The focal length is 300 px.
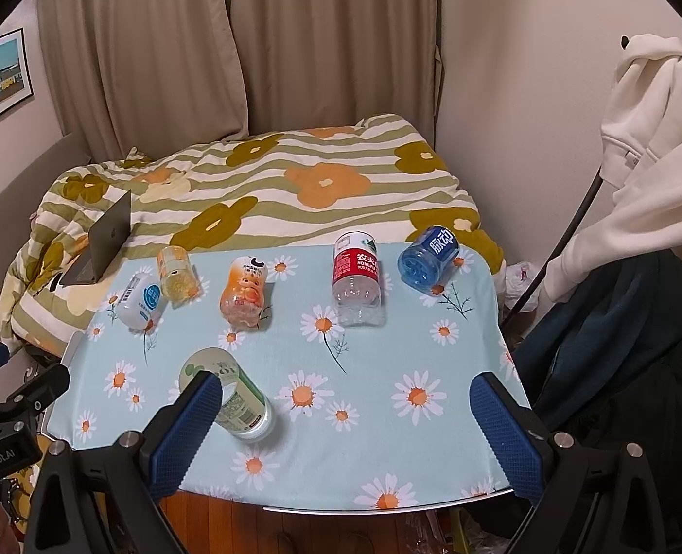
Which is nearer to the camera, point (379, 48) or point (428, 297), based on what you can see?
point (428, 297)

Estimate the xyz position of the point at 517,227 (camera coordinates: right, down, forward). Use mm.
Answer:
(574, -167, 844)

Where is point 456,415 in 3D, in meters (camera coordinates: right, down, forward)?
(0.133, 0.159, 0.300)

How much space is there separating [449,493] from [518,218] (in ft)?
2.827

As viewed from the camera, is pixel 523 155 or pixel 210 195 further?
pixel 210 195

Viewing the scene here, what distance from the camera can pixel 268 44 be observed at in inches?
44.09

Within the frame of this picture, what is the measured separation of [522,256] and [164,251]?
96.3 cm

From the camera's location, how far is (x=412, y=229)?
0.657 metres

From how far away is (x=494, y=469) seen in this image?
0.803ft

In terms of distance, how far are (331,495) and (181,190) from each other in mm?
1170

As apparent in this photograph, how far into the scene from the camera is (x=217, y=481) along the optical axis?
252 mm

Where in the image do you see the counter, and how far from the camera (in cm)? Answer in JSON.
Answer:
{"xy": [440, 363], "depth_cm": 34.8}

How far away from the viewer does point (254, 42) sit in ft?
3.500

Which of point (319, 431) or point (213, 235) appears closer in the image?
point (319, 431)

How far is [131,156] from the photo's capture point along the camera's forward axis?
4.652ft

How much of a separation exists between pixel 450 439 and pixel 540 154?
2.625 feet

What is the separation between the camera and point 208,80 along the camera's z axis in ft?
3.789

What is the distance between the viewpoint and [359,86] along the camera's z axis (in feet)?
4.505
